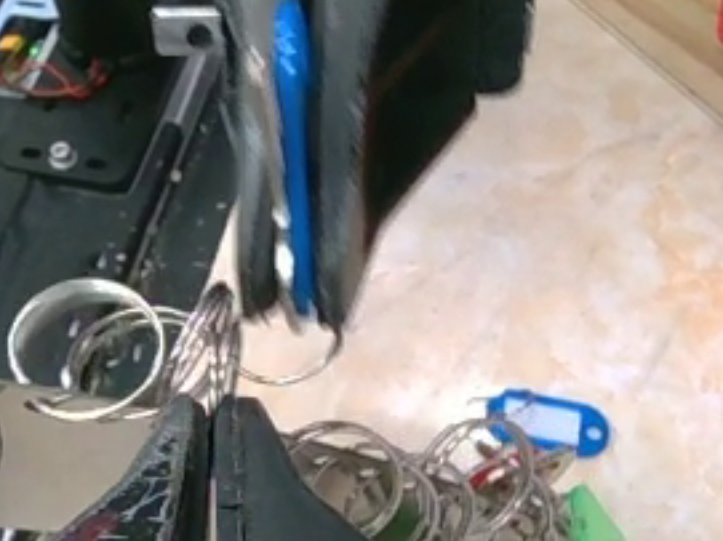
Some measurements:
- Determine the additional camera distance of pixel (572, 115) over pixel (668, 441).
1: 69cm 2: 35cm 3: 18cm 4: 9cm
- 4
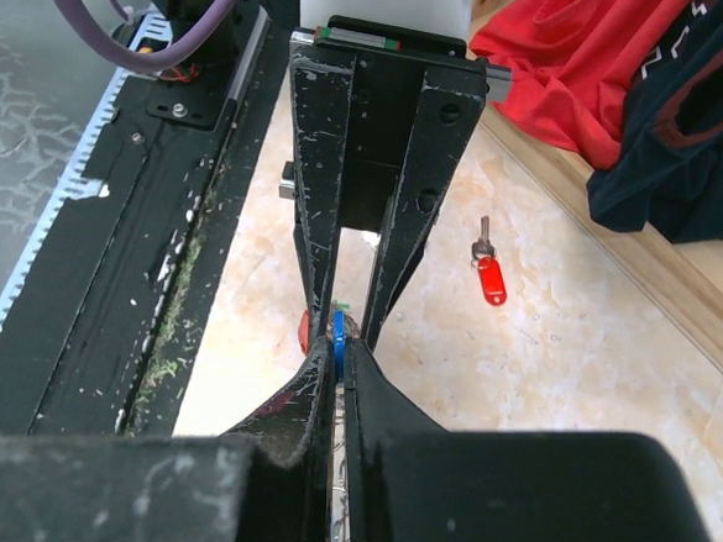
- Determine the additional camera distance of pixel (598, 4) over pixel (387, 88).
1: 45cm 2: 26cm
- 2
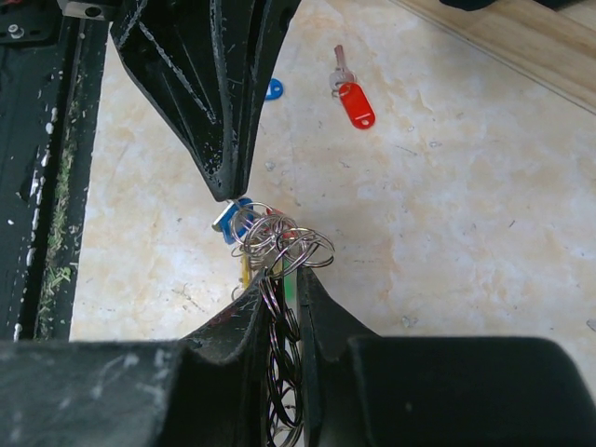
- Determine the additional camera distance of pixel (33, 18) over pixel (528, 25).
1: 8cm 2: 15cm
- 1
